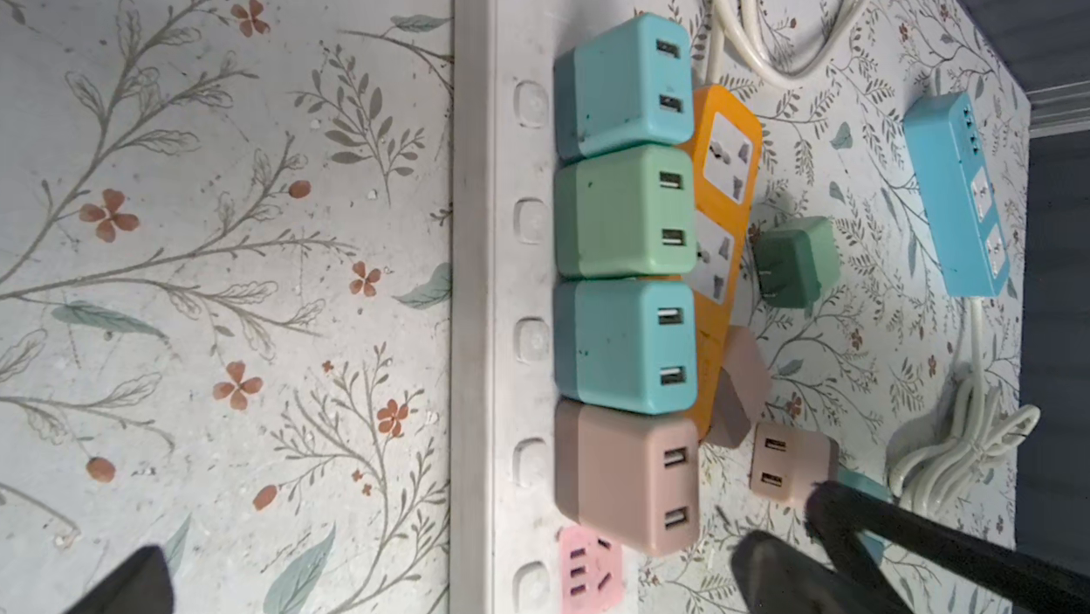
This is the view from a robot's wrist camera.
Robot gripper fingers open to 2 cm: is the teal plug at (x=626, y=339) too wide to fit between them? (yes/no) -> yes
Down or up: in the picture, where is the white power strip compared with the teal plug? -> up
